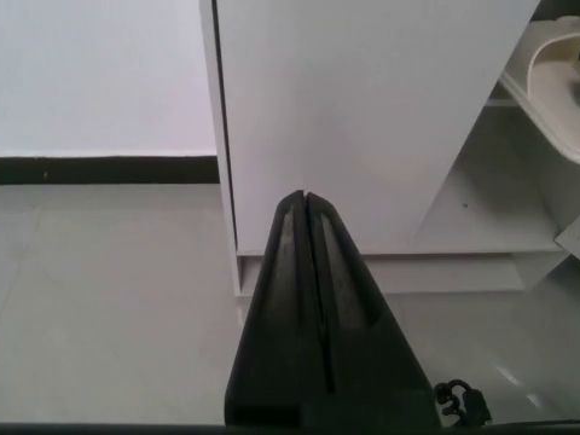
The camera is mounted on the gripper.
<question>what depth is the point at (214, 262) at
Roughly is fine.</question>
<answer>0.68 m</answer>
<question>Would the point at (100, 157) be more than 2 m from the camera in this shot? Yes or no?</question>
<answer>no</answer>
<question>What's the camera depth reading for the point at (473, 140)? Roughly is fine.</question>
<answer>0.68 m</answer>
<question>Give me the depth of the point at (83, 250). Roughly is fine.</question>
<answer>0.68 m</answer>
